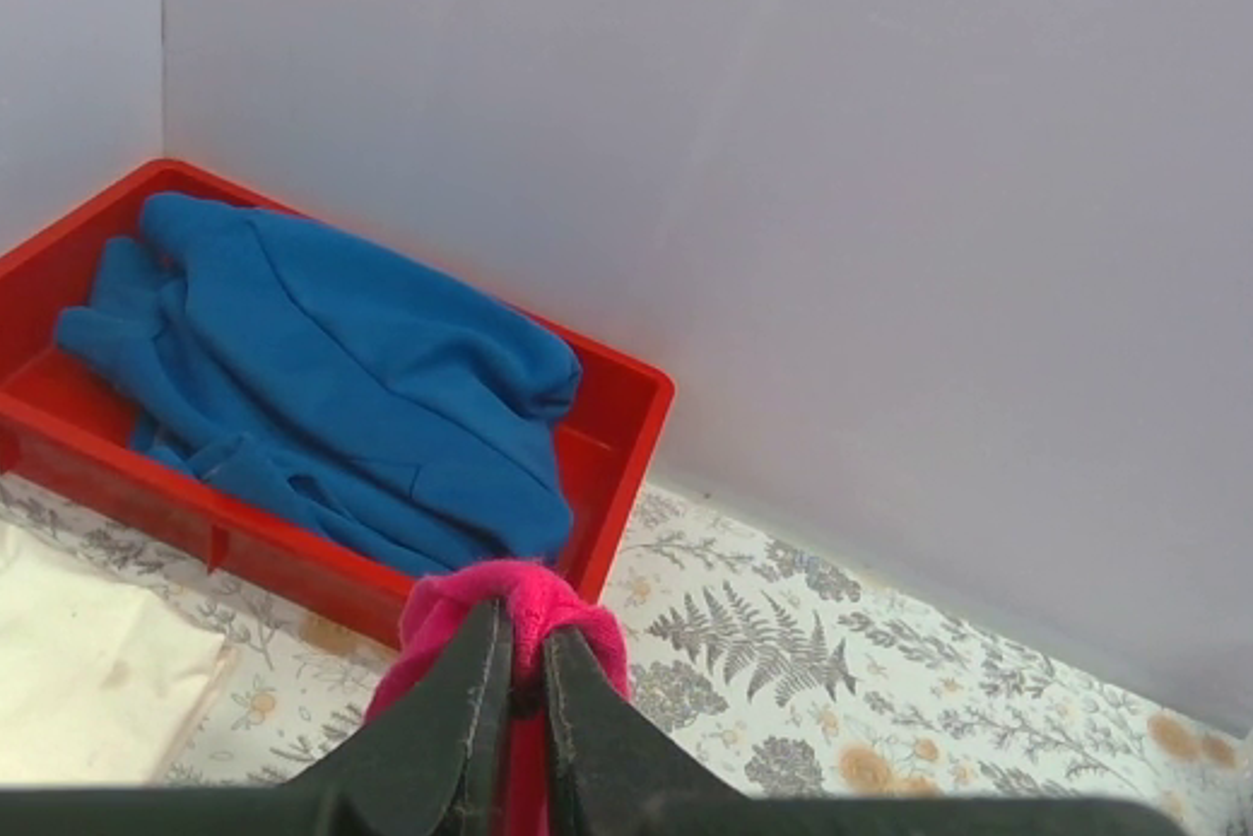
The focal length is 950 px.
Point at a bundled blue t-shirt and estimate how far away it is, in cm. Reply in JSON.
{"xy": [316, 374], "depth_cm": 60.0}
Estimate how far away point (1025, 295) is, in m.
0.599
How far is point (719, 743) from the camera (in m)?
0.600
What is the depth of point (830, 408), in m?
0.690
